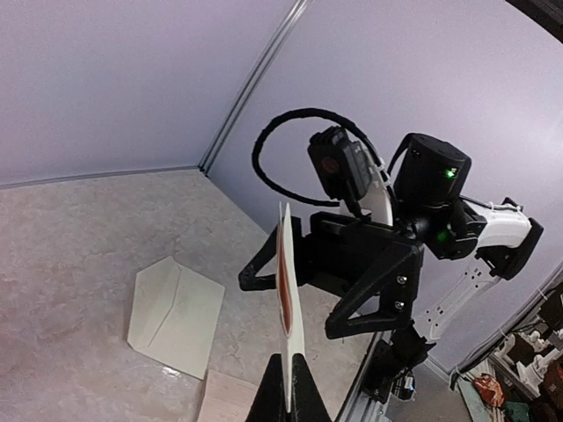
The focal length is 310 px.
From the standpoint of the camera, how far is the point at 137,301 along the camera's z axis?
45.0cm

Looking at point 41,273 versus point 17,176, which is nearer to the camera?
point 41,273

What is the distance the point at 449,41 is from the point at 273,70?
51.2 cm

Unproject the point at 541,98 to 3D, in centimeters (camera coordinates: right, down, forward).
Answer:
(64.5, -28.2, 54.8)

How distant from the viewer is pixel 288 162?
0.89m

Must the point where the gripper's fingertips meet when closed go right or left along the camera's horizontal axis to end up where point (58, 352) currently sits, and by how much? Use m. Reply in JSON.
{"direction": "left", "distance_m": 0.291}

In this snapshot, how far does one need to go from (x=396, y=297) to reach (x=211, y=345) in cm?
36.0

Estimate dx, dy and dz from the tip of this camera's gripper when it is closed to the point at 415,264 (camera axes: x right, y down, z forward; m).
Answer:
(0.088, -0.015, 0.099)

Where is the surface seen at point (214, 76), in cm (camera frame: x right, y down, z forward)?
(-18.2, -35.8, 76.4)

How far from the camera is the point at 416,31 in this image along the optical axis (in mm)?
665

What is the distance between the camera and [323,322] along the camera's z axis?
674mm

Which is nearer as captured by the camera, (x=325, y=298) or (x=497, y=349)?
(x=325, y=298)

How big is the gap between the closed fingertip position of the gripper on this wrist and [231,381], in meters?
0.40

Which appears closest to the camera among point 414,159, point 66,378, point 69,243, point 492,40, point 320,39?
point 414,159

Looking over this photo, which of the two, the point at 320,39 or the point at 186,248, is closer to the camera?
the point at 186,248

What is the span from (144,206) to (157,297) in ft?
0.83

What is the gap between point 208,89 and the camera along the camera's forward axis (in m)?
0.78

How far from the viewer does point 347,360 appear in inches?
23.90

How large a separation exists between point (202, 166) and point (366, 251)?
857 mm

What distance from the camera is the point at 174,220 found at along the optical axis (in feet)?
2.23

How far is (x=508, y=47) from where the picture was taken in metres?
0.56

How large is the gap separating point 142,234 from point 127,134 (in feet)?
0.83

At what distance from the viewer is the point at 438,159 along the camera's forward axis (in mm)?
248

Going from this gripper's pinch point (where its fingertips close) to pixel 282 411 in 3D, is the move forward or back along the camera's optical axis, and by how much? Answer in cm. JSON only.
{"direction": "back", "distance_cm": 2.6}

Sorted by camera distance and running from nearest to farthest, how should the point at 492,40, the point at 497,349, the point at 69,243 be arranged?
the point at 69,243 → the point at 492,40 → the point at 497,349

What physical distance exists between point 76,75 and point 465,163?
622 mm

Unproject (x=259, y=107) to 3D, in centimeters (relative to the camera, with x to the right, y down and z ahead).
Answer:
(-6.8, -31.4, 90.5)
